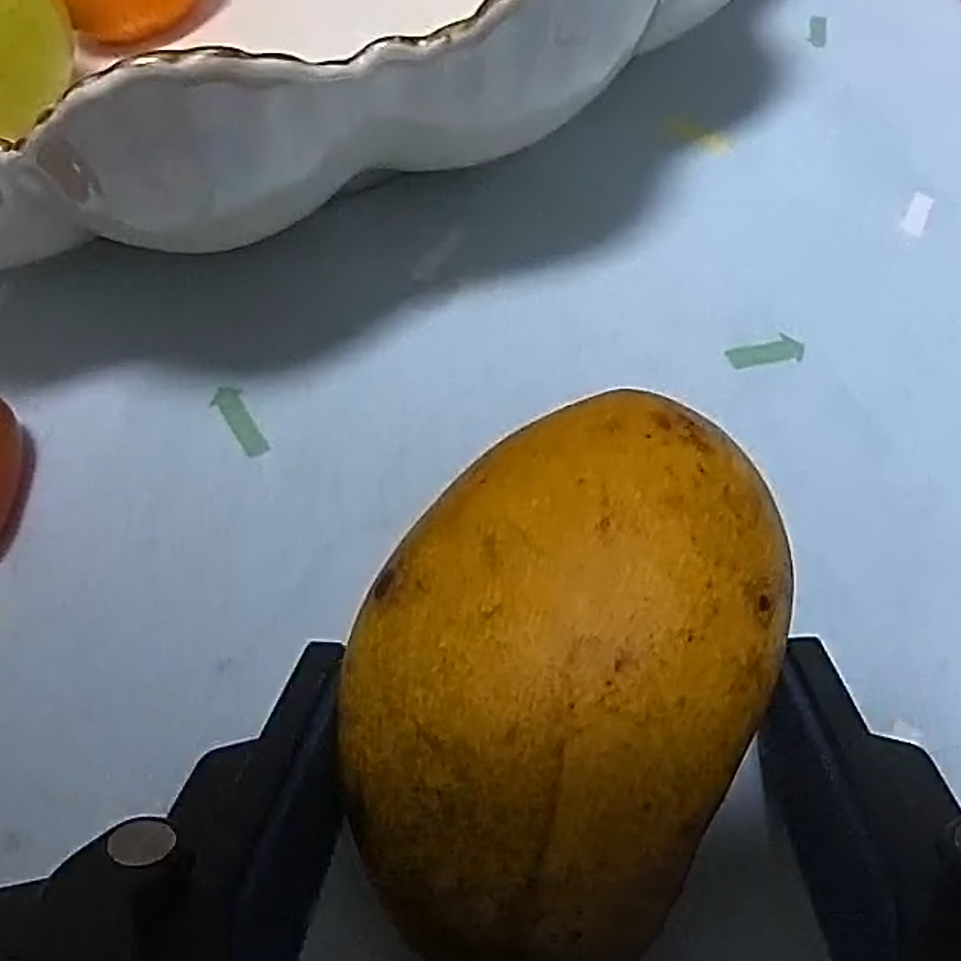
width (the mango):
0.046 m
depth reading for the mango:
0.095 m
